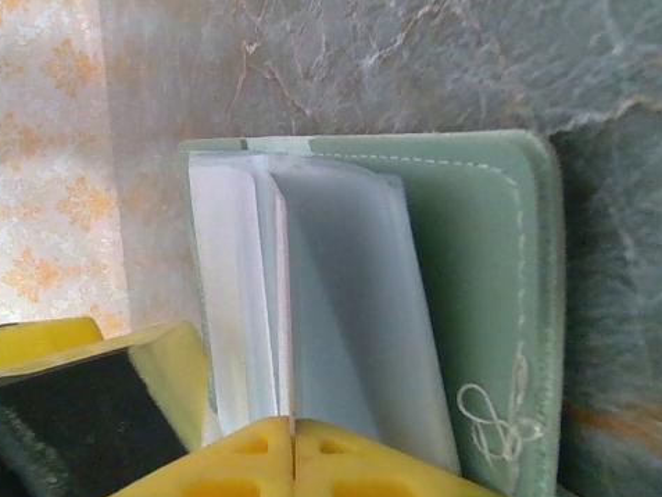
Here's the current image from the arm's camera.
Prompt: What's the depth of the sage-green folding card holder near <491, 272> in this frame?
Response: 6.9cm.

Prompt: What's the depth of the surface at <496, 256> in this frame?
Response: 6.8cm.

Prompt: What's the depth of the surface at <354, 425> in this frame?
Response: 10.2cm.

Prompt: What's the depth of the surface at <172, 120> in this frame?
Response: 24.6cm.

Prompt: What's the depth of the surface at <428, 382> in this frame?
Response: 8.2cm.

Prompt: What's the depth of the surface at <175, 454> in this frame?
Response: 14.0cm.

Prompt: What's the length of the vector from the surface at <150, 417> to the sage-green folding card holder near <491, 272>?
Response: 10.3cm.

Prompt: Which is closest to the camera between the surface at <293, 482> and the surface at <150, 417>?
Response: The surface at <293, 482>.

